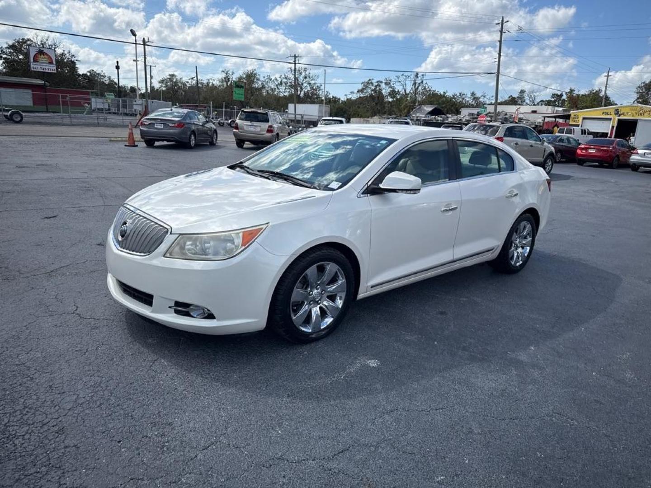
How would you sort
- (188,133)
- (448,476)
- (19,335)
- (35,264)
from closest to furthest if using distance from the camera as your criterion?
(448,476)
(19,335)
(35,264)
(188,133)

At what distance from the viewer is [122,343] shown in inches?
133

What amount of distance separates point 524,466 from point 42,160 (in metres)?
12.9

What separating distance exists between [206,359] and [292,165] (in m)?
1.94

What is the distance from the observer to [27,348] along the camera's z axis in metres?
3.22

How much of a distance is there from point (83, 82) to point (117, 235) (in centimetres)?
8894

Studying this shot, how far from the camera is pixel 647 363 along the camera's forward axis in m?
3.65

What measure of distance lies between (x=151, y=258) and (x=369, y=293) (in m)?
1.75

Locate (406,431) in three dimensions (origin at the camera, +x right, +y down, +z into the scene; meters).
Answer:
(0.47, 1.08, 2.67)

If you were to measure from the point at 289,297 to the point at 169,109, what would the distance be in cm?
1677

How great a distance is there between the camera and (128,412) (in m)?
2.67

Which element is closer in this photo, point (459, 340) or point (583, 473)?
point (583, 473)

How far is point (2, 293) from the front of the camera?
4.02 meters

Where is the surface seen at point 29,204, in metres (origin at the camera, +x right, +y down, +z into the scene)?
(-4.59, -0.61, 7.21)

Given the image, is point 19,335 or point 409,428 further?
point 19,335

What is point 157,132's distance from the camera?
1686 centimetres

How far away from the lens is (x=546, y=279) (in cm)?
546

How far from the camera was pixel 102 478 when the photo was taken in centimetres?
220

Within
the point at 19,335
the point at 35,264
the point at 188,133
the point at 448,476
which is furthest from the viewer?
the point at 188,133

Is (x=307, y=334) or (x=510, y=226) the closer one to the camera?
(x=307, y=334)

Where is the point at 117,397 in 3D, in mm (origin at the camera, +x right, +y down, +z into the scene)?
(-1245, 922, 2785)

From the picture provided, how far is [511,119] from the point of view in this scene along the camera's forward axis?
4781 cm

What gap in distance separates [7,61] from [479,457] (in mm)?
88302
